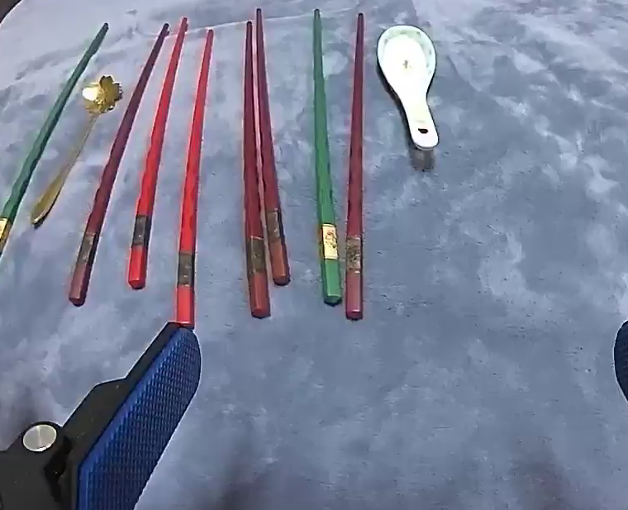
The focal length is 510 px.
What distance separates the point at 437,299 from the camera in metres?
0.22

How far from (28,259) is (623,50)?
42.3 centimetres

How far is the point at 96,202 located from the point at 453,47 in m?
0.25

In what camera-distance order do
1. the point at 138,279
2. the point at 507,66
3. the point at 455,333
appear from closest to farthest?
the point at 455,333 → the point at 138,279 → the point at 507,66

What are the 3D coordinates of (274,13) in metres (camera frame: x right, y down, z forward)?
(-0.036, -0.185, 0.367)

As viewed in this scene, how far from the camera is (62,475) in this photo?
73 millimetres

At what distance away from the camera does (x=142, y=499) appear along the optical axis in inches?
7.25

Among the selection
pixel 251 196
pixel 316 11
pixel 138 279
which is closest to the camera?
pixel 138 279

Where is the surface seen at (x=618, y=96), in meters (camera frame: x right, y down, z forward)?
(0.198, -0.101, 0.281)

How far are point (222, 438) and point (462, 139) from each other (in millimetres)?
200

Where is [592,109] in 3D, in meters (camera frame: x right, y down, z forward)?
(0.174, -0.089, 0.278)

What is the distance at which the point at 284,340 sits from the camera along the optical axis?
0.724 feet

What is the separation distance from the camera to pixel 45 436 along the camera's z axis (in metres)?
0.08

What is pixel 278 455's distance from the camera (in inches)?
7.56

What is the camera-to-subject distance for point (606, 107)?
27.7 cm

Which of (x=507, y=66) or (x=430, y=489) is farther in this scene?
(x=507, y=66)

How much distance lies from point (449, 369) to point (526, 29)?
265 millimetres

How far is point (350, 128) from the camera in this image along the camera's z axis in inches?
11.32

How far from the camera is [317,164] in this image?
10.64 inches

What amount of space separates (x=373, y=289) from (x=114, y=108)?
0.706 feet

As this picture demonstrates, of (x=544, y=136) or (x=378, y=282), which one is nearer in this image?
(x=378, y=282)

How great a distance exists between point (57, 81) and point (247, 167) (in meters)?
0.19

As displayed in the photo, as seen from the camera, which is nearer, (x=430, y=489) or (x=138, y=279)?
(x=430, y=489)
